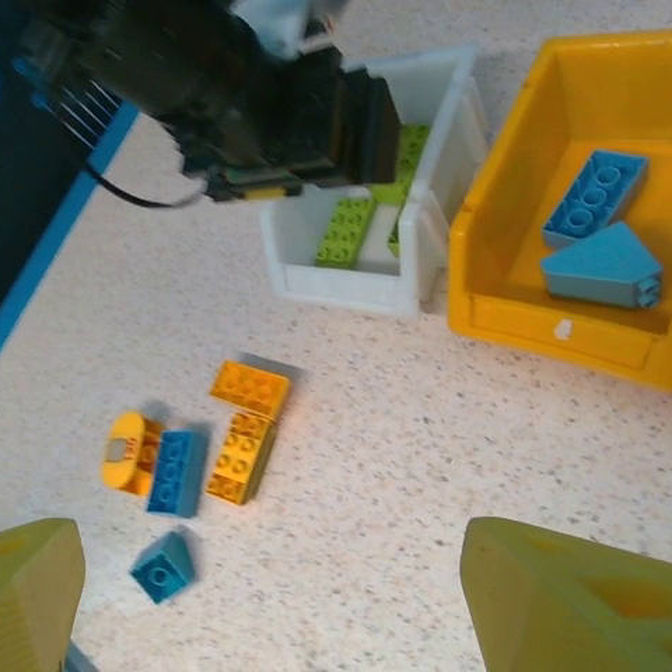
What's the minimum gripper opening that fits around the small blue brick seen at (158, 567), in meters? 0.040 meters
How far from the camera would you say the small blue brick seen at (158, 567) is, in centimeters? 38.0 centimeters
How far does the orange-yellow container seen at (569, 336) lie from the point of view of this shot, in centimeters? 28.8 centimeters
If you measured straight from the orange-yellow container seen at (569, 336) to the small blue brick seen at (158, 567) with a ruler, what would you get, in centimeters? 29.9 centimeters
